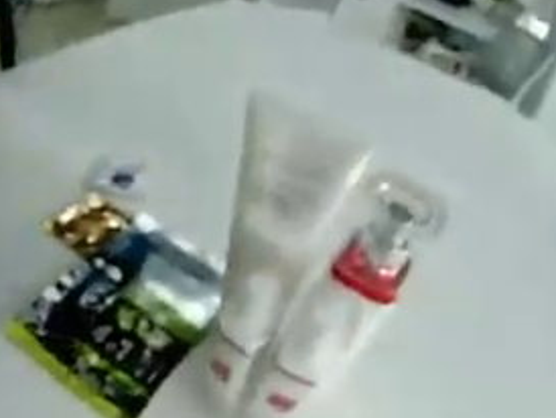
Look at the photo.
The camera sees pixel <337, 120> at a depth of 63 cm.
Pixel <406, 386> sits 31 cm from the camera.
The 3D distance between pixel <325, 283> and pixel <337, 120> comes to 45 cm.
The distance from the camera to pixel <88, 3> is 306 cm.
From where the picture was taken, pixel <449, 191> is about 55 cm away.
In the real scene, pixel <439, 165> and pixel <449, 191> are separated by 7 cm, point to point.
Relative to the camera, pixel <439, 165> sits at a depth of 61 cm.
